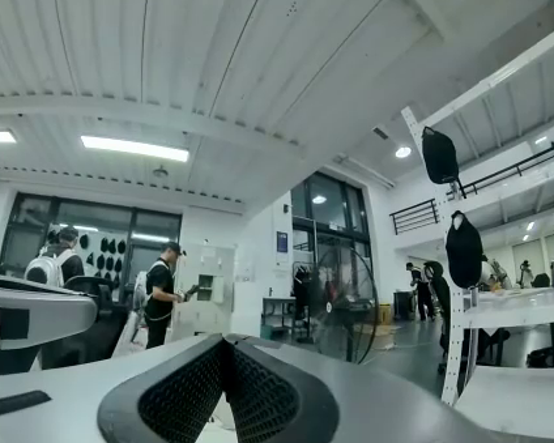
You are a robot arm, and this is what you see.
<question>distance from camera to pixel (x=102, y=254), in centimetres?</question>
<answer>about 249.7 cm</answer>
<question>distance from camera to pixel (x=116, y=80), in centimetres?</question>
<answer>about 121.2 cm</answer>
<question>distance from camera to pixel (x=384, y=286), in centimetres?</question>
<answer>about 582.7 cm</answer>
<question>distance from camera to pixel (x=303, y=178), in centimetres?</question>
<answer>about 268.9 cm</answer>
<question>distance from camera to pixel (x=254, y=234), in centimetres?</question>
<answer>about 392.1 cm</answer>
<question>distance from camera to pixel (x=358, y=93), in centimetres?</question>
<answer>about 174.8 cm</answer>
